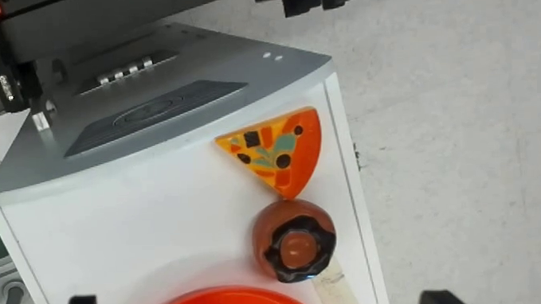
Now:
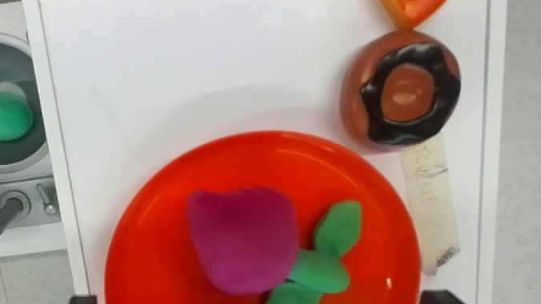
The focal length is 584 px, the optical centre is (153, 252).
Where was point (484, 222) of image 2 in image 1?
[381, 303]
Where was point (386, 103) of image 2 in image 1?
[285, 256]
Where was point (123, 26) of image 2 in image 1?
[82, 240]
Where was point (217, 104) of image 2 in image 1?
[165, 273]
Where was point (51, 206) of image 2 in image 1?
hidden
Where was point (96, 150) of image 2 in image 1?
out of view
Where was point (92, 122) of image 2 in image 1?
out of view
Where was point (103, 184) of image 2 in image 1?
out of view
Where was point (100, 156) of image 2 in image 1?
out of view
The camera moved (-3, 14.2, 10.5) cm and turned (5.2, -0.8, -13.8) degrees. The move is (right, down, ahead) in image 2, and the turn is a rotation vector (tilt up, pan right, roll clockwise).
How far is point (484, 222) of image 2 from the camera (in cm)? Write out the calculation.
Same point in image 1: (381, 303)
Lens distortion: small
With the camera's turn undone = (381, 303) rotated by (-5.2, 0.8, 13.8) degrees = (369, 412)
Parallax in y = 412 - 222 = 190 px
Pixels from centre = 412 - 252 = 160 px
Depth = (focal length * move down - pixels from centre * move ahead) / parallax = (584 * 14.2 - 160 * 10.5) / 190 = (8292.8 - 1680) / 190 = 6612.8 / 190 = 34.8 cm
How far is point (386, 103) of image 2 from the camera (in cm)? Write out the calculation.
Same point in image 1: (285, 256)
Lens distortion: small
With the camera's turn undone = (285, 256) rotated by (-5.2, 0.8, 13.8) degrees = (283, 342)
Parallax in y = 342 - 103 = 239 px
Pixels from centre = 342 - 252 = 90 px
Depth = (focal length * move down - pixels from centre * move ahead) / parallax = (584 * 14.2 - 90 * 10.5) / 239 = (8292.8 - 945) / 239 = 7347.8 / 239 = 30.7 cm
